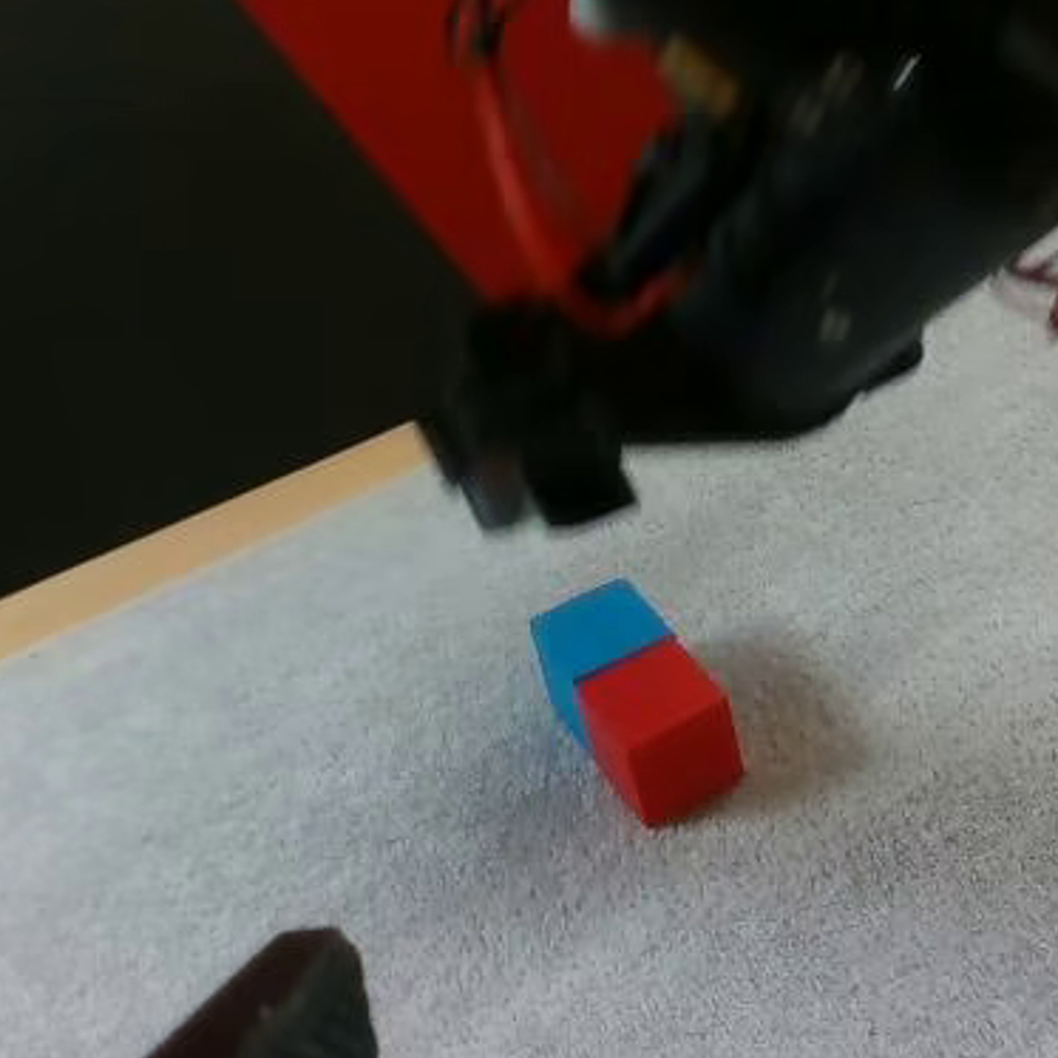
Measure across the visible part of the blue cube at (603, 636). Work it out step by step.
True size ~ 4.8 cm
Edge pixels: (547, 693), (641, 599)
Size in the image = sqrt((641 - 547)**2 + (693 - 599)**2) = 133 px
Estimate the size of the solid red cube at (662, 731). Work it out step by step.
True size ~ 5.5 cm
Edge pixels: (626, 658), (698, 803)
Size in the image = sqrt((698 - 626)**2 + (803 - 658)**2) = 162 px
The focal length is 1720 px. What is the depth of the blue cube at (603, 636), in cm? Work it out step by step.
Depth = focal length * true size / size in the image = 1720 * 4.8 / 133 = 62.1 cm
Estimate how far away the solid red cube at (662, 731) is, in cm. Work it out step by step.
Depth = focal length * true size / size in the image = 1720 * 5.5 / 162 = 58.4 cm
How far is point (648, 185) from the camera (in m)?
0.385
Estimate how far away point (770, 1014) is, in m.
0.519
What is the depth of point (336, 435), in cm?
115.2
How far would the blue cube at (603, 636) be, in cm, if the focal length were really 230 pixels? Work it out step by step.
Depth = focal length * true size / size in the image = 230 * 4.8 / 133 = 8.3 cm
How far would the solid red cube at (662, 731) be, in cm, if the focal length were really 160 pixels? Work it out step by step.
Depth = focal length * true size / size in the image = 160 * 5.5 / 162 = 5.4 cm
